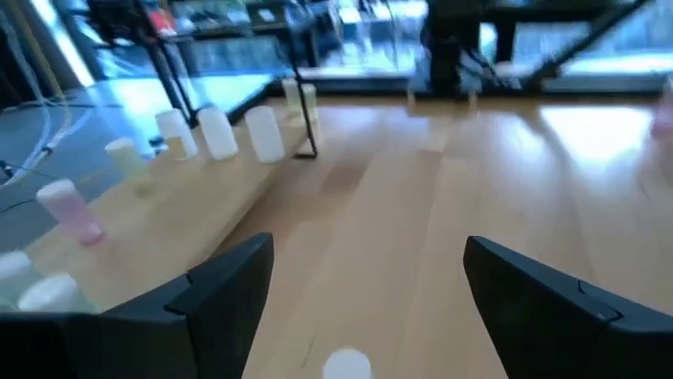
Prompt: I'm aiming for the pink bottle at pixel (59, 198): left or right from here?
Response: left

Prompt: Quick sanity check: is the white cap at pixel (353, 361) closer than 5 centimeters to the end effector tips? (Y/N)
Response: N

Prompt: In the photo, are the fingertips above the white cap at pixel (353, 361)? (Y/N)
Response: Y

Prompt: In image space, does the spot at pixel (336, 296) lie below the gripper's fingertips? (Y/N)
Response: Y

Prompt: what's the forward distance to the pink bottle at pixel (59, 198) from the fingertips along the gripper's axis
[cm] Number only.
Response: 18.2

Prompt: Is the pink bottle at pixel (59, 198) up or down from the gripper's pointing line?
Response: down

